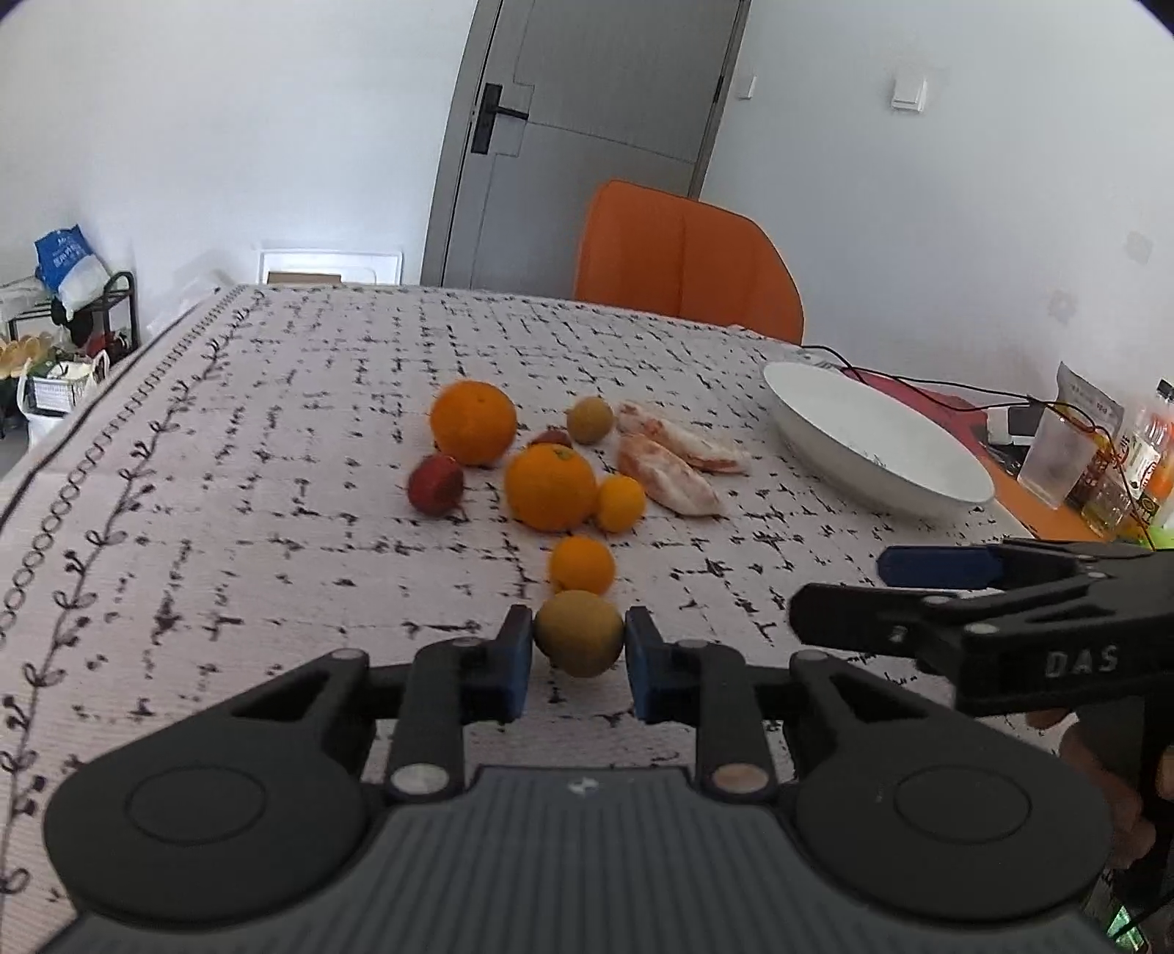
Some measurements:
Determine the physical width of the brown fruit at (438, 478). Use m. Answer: Roughly 0.024m
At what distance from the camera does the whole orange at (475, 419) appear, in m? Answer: Roughly 0.246m
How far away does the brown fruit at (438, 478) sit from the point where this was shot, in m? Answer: Roughly 0.215m
